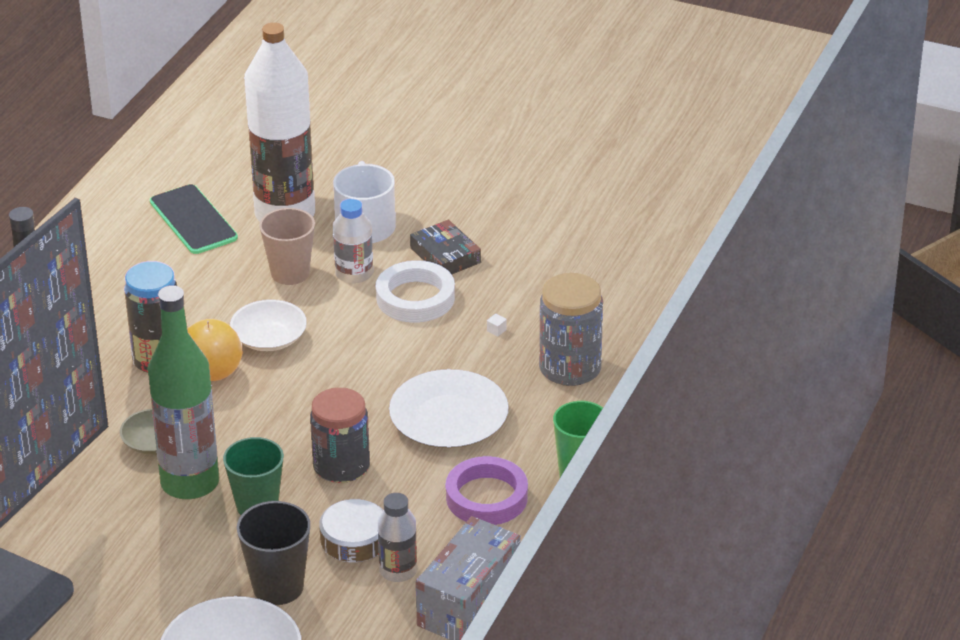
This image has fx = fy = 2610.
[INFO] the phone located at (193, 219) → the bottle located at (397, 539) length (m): 0.81
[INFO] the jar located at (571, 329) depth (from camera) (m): 3.41
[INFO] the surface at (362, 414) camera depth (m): 3.28
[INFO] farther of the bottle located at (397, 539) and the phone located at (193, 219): phone
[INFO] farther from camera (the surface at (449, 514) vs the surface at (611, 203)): surface at (611, 203)
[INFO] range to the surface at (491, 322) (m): 3.56
